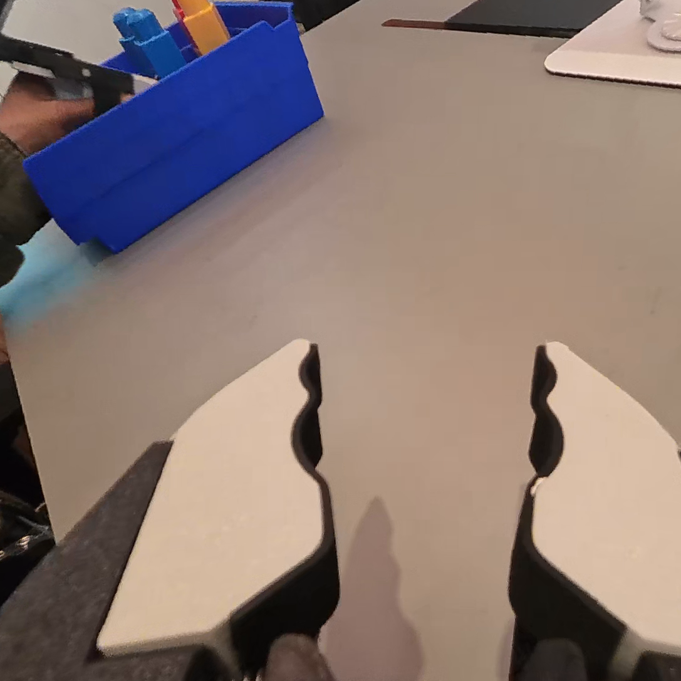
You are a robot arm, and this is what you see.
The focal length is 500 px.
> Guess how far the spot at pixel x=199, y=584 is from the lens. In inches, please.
3 in
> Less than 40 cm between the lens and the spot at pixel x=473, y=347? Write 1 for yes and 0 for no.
1
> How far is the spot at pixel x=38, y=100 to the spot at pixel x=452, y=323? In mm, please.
452 mm
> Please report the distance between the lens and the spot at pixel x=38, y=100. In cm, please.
53 cm
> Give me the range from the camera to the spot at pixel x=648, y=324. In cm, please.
23 cm
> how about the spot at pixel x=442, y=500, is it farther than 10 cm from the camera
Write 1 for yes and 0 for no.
1
